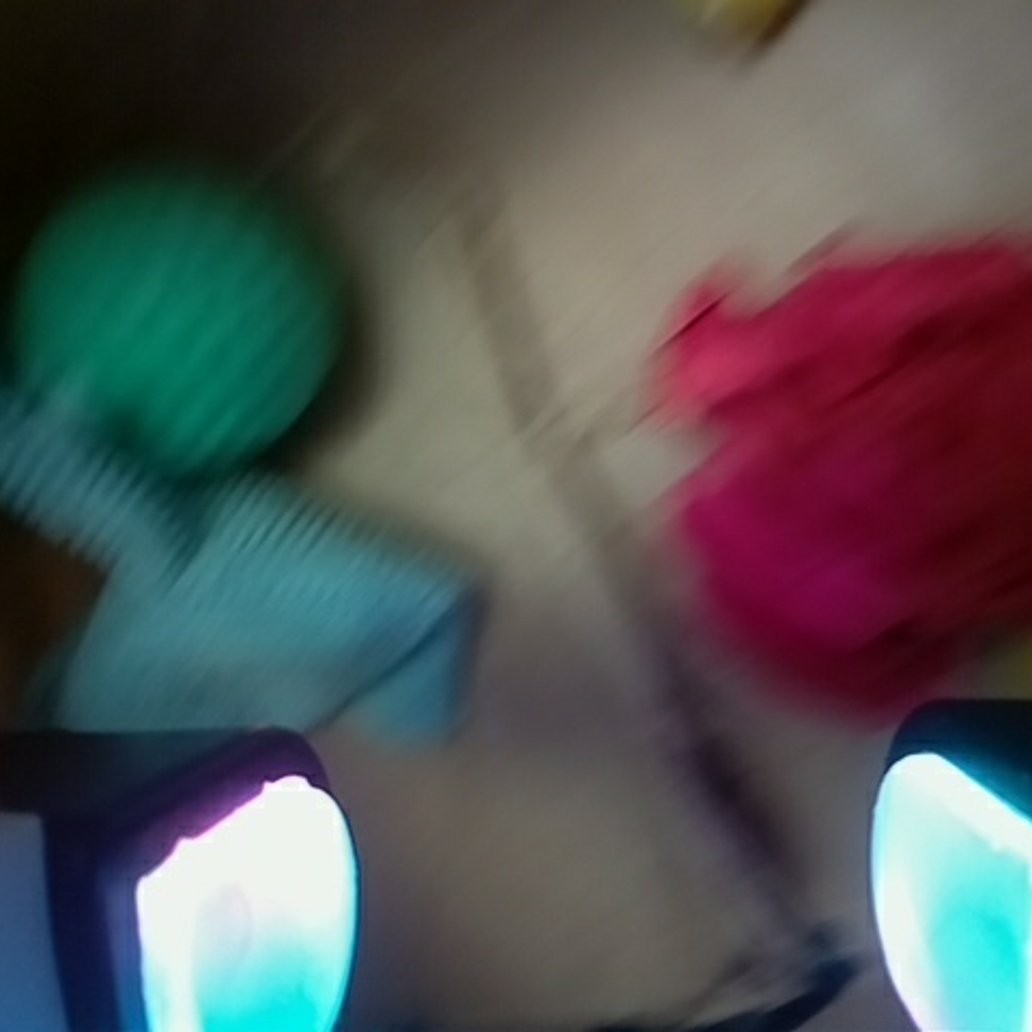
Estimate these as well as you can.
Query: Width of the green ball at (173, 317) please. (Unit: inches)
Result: Around 1.7in, I'd say.
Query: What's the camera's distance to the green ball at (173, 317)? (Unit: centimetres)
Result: About 9.2cm.
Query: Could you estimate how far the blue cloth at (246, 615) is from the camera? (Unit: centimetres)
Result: The depth is 10.3cm.
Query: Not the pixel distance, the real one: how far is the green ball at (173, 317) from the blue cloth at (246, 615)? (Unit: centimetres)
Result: I get 4.3cm.
